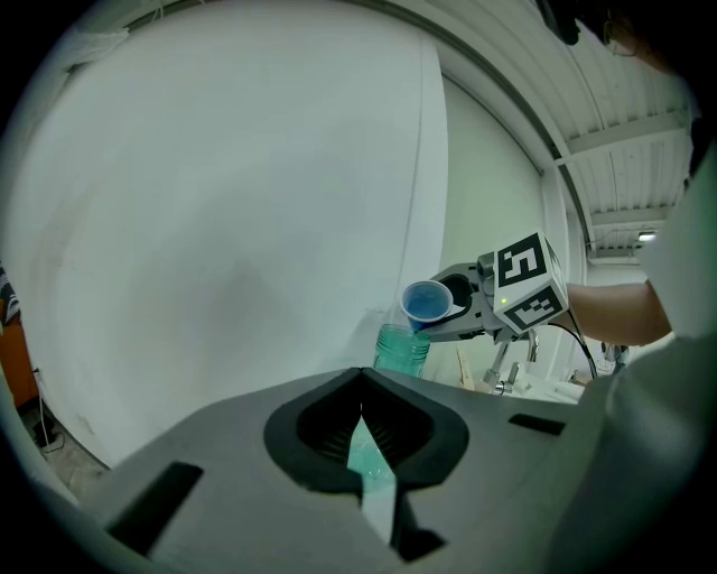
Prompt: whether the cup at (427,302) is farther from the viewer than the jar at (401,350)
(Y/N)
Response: Y.

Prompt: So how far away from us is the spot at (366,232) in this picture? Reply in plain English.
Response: The distance from the camera to the spot at (366,232) is 29.3 centimetres.

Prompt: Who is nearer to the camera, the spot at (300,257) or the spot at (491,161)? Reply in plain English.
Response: Between the spot at (300,257) and the spot at (491,161), the one that comes first in depth is the spot at (300,257).

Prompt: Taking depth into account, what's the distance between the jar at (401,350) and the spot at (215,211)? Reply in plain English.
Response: The estimated distance from the spot at (215,211) to the jar at (401,350) is 34.5 centimetres.

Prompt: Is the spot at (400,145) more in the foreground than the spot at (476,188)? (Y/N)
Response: Y.

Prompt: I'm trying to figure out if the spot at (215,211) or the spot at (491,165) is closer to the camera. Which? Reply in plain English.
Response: Comparing the spot at (215,211) with the spot at (491,165), the nearer to the camera is the spot at (215,211).

